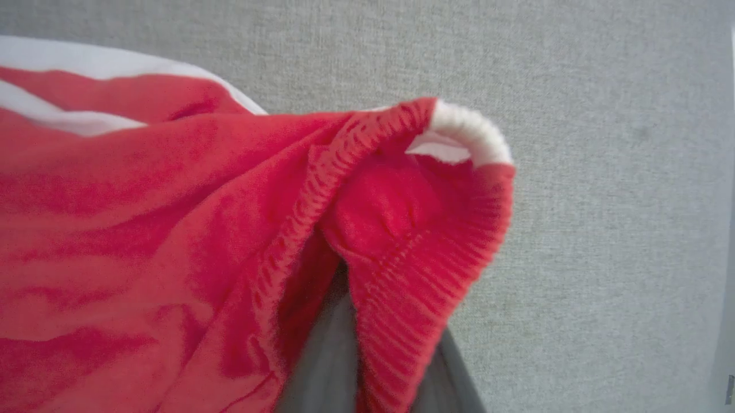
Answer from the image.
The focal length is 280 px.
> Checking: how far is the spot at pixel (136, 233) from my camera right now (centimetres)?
~10.0 centimetres
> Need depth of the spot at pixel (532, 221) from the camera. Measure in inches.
~5.4 inches
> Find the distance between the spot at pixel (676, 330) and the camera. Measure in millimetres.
~158 millimetres
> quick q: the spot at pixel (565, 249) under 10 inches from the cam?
Yes
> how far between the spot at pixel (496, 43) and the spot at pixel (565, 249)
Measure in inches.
~4.2 inches
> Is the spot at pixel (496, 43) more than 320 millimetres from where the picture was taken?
No
